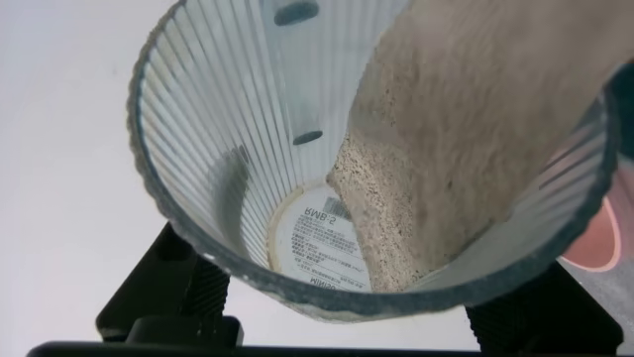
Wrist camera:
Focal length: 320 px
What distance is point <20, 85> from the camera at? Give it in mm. 320 millimeters.
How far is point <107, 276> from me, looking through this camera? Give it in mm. 362 millimeters.
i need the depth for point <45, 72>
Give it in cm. 31.8 centimeters.
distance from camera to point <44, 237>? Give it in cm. 34.9 centimeters.
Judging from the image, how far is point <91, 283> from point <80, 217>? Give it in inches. 3.1 inches.
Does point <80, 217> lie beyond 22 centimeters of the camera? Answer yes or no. Yes.
